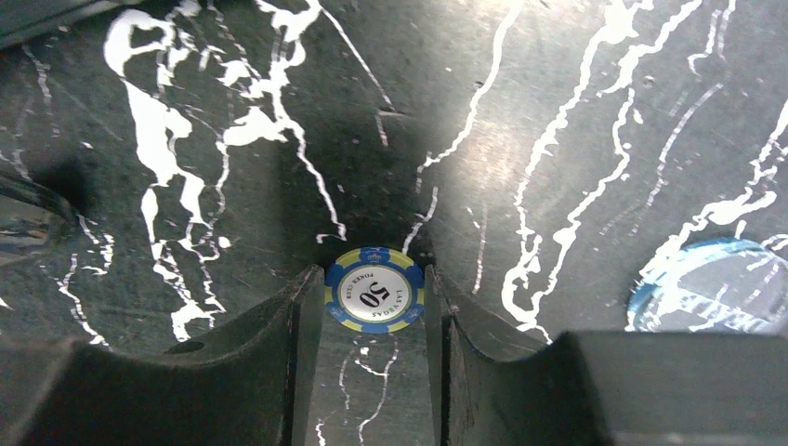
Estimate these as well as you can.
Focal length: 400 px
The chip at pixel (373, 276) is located 0.3 centimeters from the end effector's fingertips.
